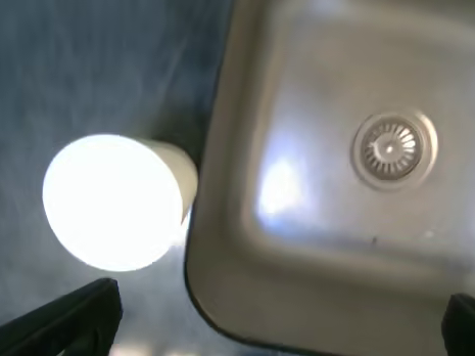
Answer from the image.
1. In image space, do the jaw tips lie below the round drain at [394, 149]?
Yes.
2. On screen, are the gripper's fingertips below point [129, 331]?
No.
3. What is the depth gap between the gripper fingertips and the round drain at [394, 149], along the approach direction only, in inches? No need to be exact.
I'd say 8 inches.
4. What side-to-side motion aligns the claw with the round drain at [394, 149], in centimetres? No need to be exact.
Maybe 8 centimetres to the right.
